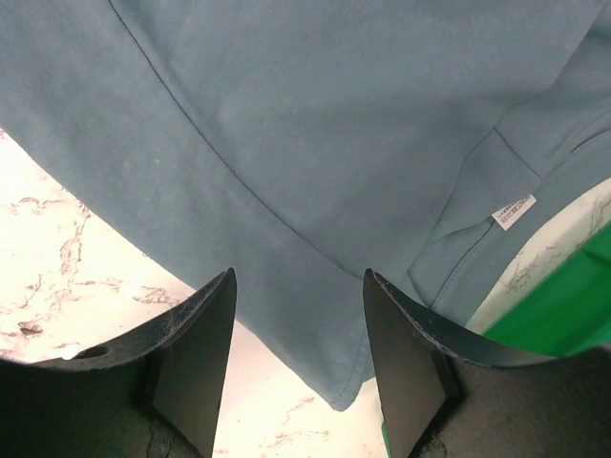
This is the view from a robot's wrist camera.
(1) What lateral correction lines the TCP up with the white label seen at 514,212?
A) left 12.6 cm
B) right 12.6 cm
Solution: B) right 12.6 cm
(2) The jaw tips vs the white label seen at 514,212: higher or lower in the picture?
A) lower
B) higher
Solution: A) lower
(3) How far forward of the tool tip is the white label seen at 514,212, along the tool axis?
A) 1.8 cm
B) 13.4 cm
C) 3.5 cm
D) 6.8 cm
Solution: D) 6.8 cm
